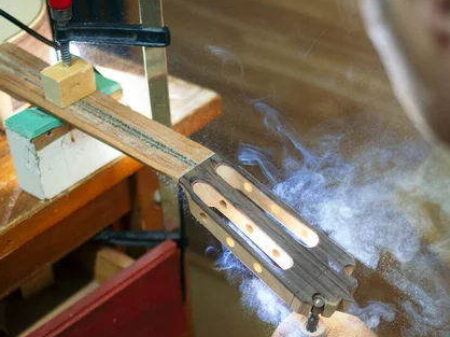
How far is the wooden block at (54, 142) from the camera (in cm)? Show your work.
Edge pixels: (9, 149), (121, 89)
True size ≈ 16.1 cm
Size in pixels = √((121 − 9)² + (149 − 89)²) = 127 px
Focal length ≈ 680 px
Distance from the camera = focal length × true size / size in pixels = 680 × 16.1 / 127 = 86.2 cm
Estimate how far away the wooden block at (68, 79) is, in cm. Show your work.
Edge pixels: (43, 92), (93, 71)
True size ≈ 6.7 cm
Size in pixels = √((93 − 43)² + (92 − 71)²) = 54 px
Distance from the camera = focal length × true size / size in pixels = 680 × 6.7 / 54 = 84.4 cm
